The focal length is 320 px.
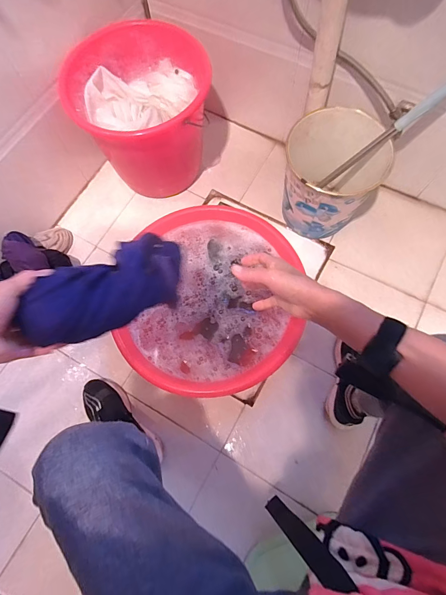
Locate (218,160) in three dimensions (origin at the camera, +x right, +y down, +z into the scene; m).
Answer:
(-0.015, -0.463, 1.095)

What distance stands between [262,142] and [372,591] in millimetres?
1142

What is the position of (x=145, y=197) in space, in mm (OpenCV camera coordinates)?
(-250, -322, 1044)

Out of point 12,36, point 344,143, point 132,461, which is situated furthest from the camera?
point 344,143

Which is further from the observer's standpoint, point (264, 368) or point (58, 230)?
point (58, 230)

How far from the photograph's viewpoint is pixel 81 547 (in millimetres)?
328

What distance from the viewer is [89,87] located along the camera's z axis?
784 millimetres

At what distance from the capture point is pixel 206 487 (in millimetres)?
783

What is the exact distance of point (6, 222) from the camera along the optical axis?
0.859 metres

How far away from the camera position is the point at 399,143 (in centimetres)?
90.5

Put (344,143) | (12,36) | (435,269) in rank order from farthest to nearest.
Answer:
(435,269)
(344,143)
(12,36)

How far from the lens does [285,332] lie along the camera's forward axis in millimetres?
790

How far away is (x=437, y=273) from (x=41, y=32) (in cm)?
118.0

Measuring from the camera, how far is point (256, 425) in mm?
823

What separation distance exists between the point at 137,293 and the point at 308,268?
26.27 inches

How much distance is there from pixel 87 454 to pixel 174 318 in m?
0.470

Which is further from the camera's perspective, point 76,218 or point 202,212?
point 76,218

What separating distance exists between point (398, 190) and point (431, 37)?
0.450 metres

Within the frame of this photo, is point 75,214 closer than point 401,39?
No

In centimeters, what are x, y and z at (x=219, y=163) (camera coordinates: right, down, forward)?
(-1.3, -45.3, 109.2)

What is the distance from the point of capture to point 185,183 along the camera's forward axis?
1052mm

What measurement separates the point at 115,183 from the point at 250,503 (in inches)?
39.16

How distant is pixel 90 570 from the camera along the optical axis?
328mm
